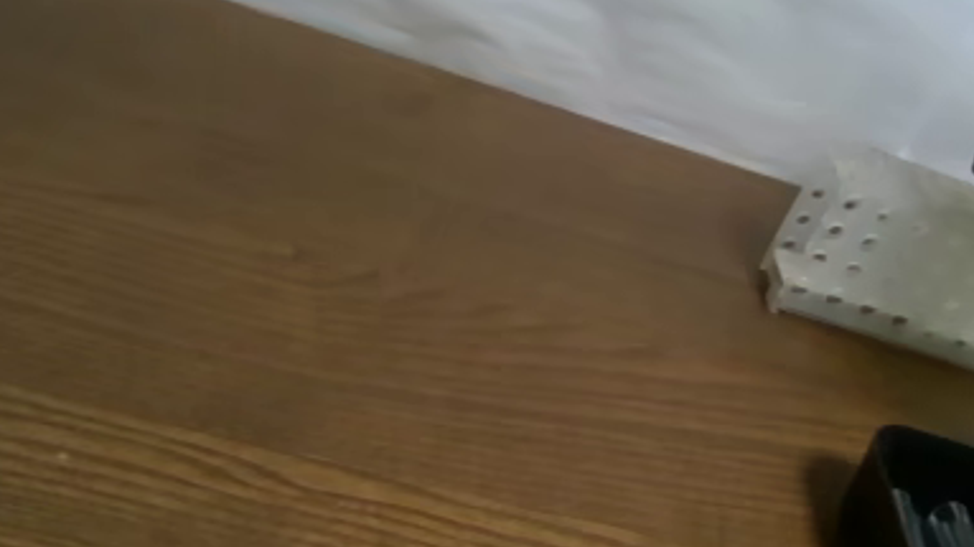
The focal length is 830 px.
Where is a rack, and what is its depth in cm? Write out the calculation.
Position in the image: (926, 276)
Endpoints: (911, 349), (963, 179)
Span in pixels = √((963 - 911)² + (349 - 179)²) = 178 px
Real span ≈ 10.4 cm
Distance = focal length × real span / span in pixels = 830 × 10.4 / 178 = 48.5 cm
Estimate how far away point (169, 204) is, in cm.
38.7
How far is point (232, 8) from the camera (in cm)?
56.8
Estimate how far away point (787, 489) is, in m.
0.373
